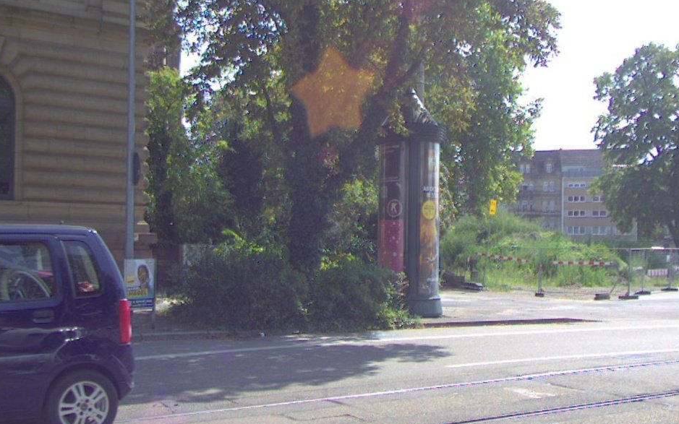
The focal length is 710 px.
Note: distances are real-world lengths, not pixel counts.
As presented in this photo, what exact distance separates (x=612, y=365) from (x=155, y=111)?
55.1 feet

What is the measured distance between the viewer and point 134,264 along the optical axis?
18.6ft

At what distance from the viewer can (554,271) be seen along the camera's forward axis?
42132mm

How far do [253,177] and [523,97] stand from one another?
17846 millimetres

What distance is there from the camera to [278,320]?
1357cm

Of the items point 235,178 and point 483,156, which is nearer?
point 235,178

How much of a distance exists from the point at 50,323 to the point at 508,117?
1344 inches

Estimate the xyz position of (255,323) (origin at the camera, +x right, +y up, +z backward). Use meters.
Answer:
(-1.62, -2.03, -13.33)

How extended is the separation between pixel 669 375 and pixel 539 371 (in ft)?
4.68

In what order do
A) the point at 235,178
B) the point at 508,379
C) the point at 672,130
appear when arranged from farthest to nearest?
the point at 672,130 → the point at 235,178 → the point at 508,379

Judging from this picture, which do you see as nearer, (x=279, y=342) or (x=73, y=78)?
(x=279, y=342)

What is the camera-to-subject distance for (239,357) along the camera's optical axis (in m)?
9.04

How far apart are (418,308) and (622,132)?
55541mm

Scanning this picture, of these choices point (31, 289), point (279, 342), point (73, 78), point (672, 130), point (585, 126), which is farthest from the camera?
point (585, 126)

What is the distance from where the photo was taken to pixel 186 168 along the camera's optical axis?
22.8 meters

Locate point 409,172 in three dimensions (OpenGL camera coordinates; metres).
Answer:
(1.57, 0.87, -16.78)

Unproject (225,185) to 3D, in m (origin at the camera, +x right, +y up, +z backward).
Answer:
(-4.13, 0.92, -25.42)

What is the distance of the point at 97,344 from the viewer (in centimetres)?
541

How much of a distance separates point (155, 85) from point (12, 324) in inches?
695

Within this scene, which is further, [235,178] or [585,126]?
[585,126]

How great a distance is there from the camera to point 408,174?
16822 mm

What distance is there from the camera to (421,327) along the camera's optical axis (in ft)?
44.4

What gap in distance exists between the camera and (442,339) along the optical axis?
11424 mm
